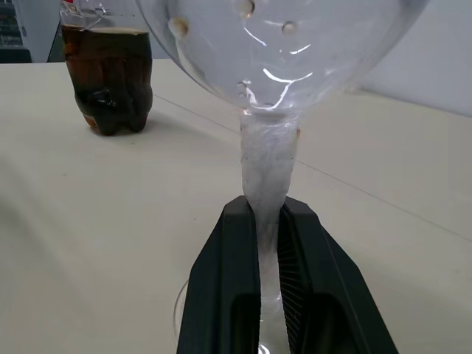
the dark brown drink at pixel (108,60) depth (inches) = 9.4
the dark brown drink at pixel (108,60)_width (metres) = 0.064
